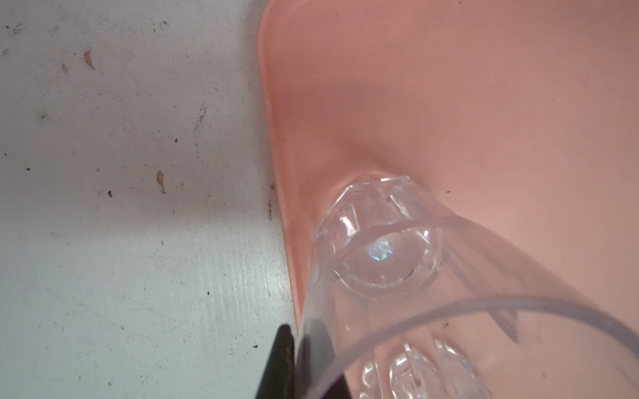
1. Is it the surface at (235,356) or the surface at (494,46) that's farther from the camera?
The surface at (235,356) is the more distant one.
2. Work out how far the surface at (305,138) is from the camera's viewpoint. (in cm)
That's 15.2 cm.
3. What's the z-distance of the surface at (261,108) from the camera? (in cm)
It's roughly 15.0 cm from the lens.
4. What distance is the surface at (121,281) from the camera at? (in cm)
About 16.4 cm from the camera.
